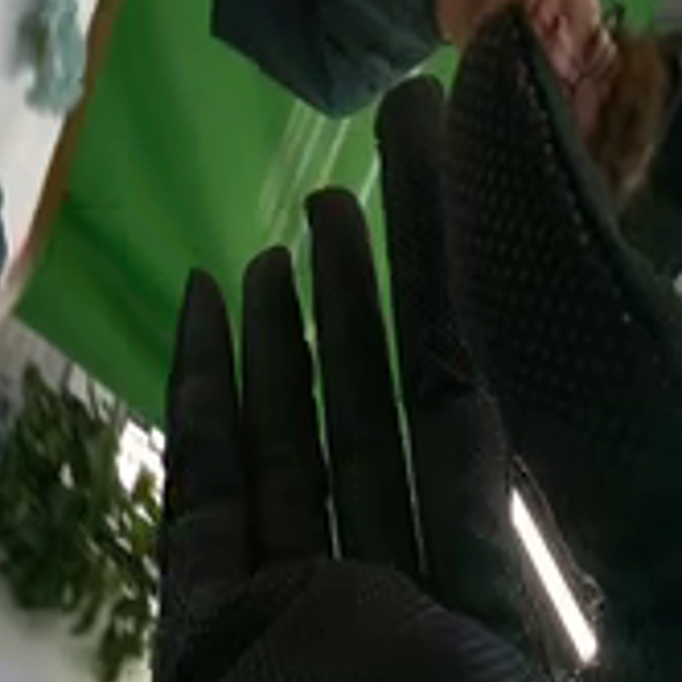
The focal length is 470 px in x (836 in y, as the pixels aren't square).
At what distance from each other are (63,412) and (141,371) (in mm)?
1351

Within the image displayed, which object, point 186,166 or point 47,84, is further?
point 186,166

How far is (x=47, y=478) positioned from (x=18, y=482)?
12.2 cm

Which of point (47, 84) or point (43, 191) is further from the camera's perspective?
point (43, 191)

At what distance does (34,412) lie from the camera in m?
2.269

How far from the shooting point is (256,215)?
130.3 centimetres

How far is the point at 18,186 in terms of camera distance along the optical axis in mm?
296

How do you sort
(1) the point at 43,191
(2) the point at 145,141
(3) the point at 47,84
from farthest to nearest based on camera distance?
(2) the point at 145,141 > (1) the point at 43,191 > (3) the point at 47,84

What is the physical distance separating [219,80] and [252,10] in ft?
1.622

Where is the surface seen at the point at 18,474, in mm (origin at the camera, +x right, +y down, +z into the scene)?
(-1589, 370, 2228)

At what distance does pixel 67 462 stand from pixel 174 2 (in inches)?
69.64

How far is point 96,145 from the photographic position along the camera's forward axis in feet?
3.951

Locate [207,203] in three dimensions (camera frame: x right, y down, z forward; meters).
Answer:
(-0.371, -0.215, 1.276)

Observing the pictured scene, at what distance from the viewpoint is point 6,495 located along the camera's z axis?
220.7 centimetres

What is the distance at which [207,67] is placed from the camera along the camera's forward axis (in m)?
1.199

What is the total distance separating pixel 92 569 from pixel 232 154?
5.873ft

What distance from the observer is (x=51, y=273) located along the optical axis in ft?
4.122

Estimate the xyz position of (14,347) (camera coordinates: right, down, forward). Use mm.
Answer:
(-1684, 17, 2330)

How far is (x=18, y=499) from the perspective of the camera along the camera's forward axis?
2217 mm

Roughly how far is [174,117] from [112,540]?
5.669 ft

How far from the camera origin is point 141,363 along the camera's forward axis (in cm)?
132.6

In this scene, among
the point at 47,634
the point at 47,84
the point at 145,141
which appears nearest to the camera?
the point at 47,84

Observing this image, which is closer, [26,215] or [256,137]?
[26,215]
